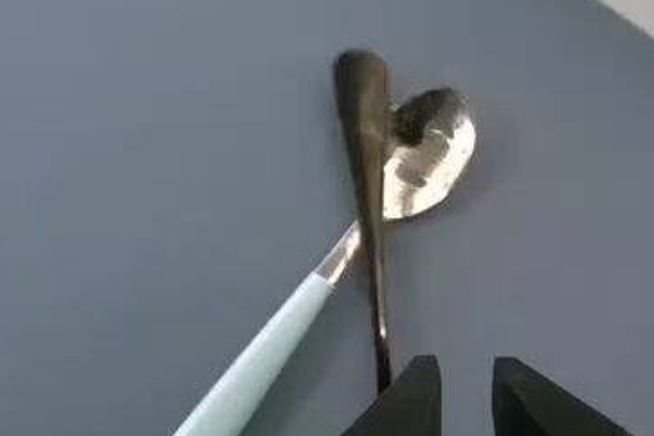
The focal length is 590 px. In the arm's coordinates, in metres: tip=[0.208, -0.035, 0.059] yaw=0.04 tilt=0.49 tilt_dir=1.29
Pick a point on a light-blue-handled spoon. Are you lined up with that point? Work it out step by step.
Light-blue-handled spoon: pixel (258, 382)
Going straight down, the gripper lands at: (411, 369)
Error right in the image ≈ -0.045 m
Error up in the image ≈ -0.003 m
Image right, in the arm's axes = (cos(yaw), sin(yaw)) = (cos(0.04), sin(0.04)) = (0.999, 0.040)
Image up, in the arm's axes = (-sin(yaw), cos(yaw)) = (-0.040, 0.999)
Move = error right × image right + error up × image up = -0.045 × (0.999, 0.040) + (-0.003) × (-0.040, 0.999) = (-0.045, -0.005) m
Goal = tip + move = (0.208, -0.035) + (-0.045, -0.005) = (0.163, -0.040) m
Distance to move = √((-0.045)² + (-0.005)²) = 0.045 m
Lined up (within 0.02 m)? 0.045 ≥ 0.02, so no
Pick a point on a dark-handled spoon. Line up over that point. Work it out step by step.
Dark-handled spoon: pixel (370, 220)
Going straight down, the gripper lands at: (411, 369)
Error right in the image ≈ -0.013 m
Error up in the image ≈ 0.045 m
Image right, in the arm's axes = (cos(yaw), sin(yaw)) = (cos(0.04), sin(0.04)) = (0.999, 0.040)
Image up, in the arm's axes = (-sin(yaw), cos(yaw)) = (-0.040, 0.999)
Move = error right × image right + error up × image up = -0.013 × (0.999, 0.040) + 0.045 × (-0.040, 0.999) = (-0.015, 0.044) m
Goal = tip + move = (0.208, -0.035) + (-0.015, 0.044) = (0.193, 0.009) m
Distance to move = √((-0.015)² + 0.044²) = 0.046 m
Lined up already (within 0.02 m)? 0.046 ≥ 0.02, so no
